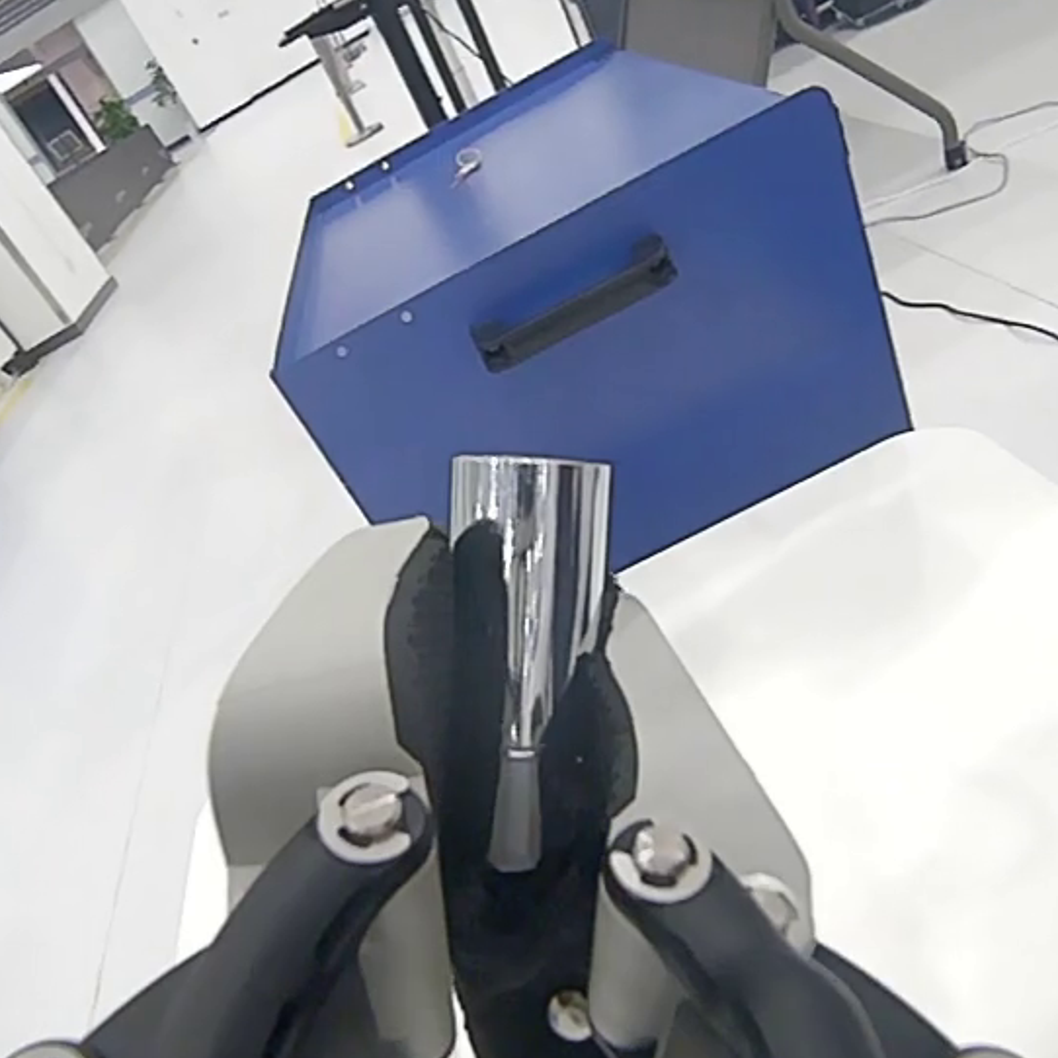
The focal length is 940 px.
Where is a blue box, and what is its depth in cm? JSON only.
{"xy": [621, 262], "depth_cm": 61.5}
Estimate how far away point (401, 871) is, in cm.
8.0
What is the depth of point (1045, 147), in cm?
223.7
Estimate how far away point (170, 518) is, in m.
2.913
